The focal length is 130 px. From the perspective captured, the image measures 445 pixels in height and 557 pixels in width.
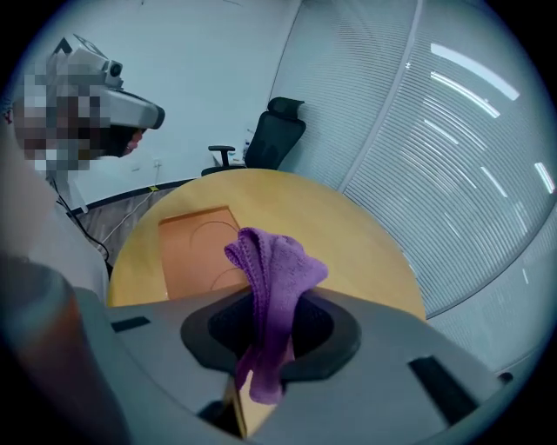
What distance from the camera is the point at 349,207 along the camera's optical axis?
0.63 metres

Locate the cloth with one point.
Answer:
[274,279]

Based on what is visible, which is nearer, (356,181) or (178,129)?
(356,181)

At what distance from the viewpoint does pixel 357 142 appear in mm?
685

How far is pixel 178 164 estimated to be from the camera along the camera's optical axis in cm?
131.7

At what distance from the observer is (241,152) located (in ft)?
5.22

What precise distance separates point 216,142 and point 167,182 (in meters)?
0.82

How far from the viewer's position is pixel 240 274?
192 mm

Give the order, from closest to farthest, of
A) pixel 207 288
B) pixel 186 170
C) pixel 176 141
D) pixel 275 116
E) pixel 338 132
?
pixel 207 288 → pixel 338 132 → pixel 275 116 → pixel 176 141 → pixel 186 170

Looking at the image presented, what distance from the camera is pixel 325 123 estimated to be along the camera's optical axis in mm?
807

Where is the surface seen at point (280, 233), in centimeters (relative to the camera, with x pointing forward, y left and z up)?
(36.4, -0.9, -3.6)

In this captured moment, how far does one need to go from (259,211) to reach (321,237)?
8.30 inches

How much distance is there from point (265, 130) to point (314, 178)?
0.62 m

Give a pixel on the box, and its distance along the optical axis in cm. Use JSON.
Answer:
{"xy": [196, 248], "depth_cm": 19.8}

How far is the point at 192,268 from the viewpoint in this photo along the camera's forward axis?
174mm

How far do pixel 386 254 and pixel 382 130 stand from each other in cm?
67.3

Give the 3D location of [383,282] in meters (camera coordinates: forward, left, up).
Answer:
(0.334, -0.342, -0.200)

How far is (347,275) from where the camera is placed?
32.0 centimetres

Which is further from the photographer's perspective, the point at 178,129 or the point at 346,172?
the point at 178,129
